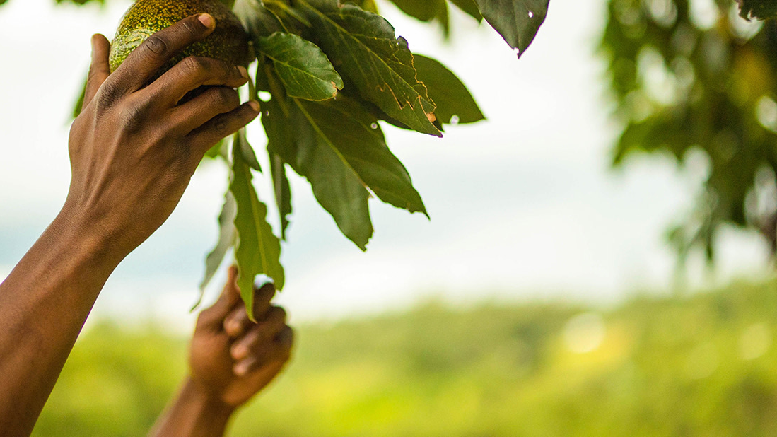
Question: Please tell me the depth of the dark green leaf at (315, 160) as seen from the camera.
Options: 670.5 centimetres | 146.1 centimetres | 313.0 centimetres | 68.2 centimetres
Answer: 68.2 centimetres

